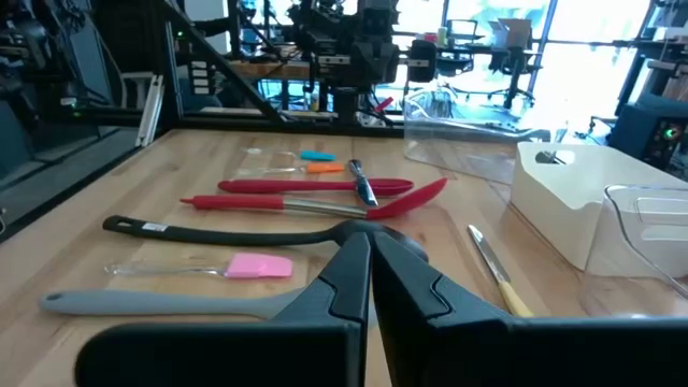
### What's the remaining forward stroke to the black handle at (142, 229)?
24.2 cm

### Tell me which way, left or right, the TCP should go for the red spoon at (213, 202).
left

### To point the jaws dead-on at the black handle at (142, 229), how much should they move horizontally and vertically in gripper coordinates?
left 22.7 cm, down 11.4 cm

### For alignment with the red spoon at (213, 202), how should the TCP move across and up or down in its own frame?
left 17.0 cm, down 10.8 cm

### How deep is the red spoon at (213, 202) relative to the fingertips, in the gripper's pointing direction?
30.3 cm

